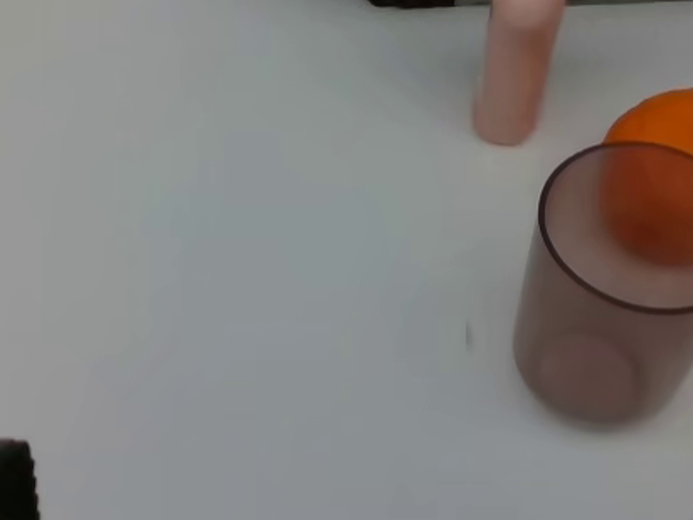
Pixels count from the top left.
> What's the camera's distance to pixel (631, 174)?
36.1 centimeters
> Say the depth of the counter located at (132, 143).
48.3 centimeters
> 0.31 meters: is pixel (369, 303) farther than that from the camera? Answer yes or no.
yes
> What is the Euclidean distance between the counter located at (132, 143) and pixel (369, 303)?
14.1 centimeters
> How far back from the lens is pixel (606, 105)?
50.2 centimeters
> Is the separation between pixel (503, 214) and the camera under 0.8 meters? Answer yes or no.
yes
